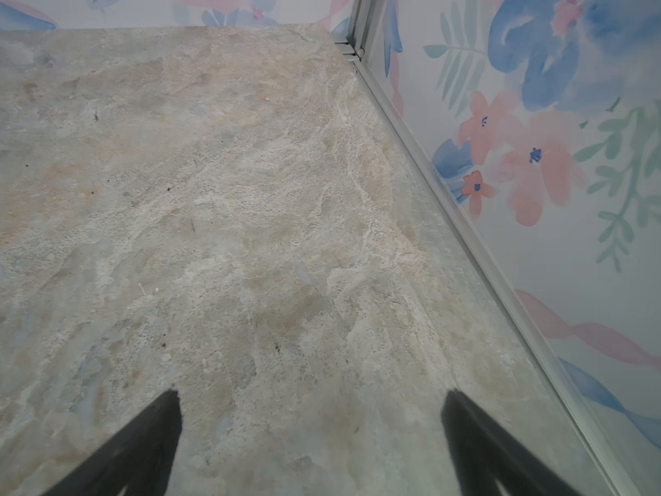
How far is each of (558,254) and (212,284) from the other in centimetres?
30.2

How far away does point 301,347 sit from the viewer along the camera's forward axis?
0.681ft

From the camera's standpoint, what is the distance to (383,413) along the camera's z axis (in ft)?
0.647

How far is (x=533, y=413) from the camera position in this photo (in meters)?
0.214

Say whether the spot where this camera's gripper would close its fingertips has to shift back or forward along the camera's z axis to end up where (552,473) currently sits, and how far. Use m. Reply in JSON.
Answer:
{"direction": "back", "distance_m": 0.031}

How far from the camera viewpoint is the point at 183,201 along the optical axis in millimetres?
245

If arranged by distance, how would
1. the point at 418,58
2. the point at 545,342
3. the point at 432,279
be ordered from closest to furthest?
1. the point at 432,279
2. the point at 545,342
3. the point at 418,58

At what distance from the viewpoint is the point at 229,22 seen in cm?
38.9

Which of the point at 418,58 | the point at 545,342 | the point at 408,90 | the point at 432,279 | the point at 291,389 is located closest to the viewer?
the point at 291,389

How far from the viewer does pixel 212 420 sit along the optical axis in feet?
0.584

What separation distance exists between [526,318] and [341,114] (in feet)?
0.931

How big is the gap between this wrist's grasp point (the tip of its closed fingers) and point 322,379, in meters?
0.113

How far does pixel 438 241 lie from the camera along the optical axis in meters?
0.269

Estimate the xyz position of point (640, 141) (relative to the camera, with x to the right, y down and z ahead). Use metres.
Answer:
(0.209, -0.067, 0.199)

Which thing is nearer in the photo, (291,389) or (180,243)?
(291,389)

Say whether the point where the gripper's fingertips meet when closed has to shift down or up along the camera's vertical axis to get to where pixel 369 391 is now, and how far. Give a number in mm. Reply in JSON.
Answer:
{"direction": "down", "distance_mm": 47}

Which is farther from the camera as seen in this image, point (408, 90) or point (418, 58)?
point (408, 90)

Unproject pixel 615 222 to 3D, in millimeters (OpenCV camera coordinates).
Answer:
(213, -18, 220)

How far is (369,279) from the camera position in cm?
23.9

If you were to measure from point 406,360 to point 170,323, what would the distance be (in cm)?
17.8

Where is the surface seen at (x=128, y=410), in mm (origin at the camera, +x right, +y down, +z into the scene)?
(-128, 97, 171)

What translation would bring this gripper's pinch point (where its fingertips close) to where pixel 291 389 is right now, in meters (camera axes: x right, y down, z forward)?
(-0.022, 0.043, 0.100)

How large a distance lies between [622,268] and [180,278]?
1.114 feet

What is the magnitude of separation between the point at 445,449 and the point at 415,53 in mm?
403

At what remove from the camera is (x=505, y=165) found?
0.943 feet

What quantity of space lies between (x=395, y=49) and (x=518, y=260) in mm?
310

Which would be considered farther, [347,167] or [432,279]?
[347,167]
